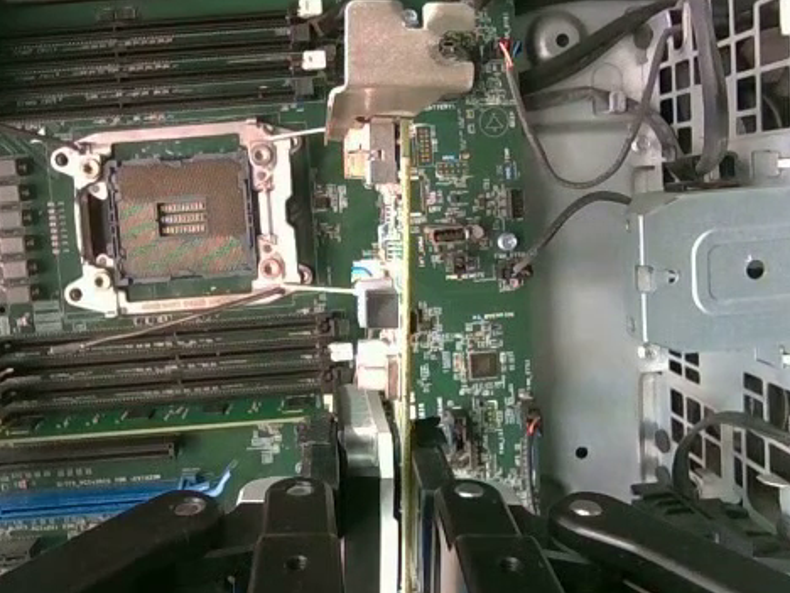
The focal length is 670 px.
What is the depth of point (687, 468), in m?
0.258
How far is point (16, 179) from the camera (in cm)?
26.9
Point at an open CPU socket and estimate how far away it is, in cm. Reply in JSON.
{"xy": [179, 223], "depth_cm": 27.4}
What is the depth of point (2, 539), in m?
0.282
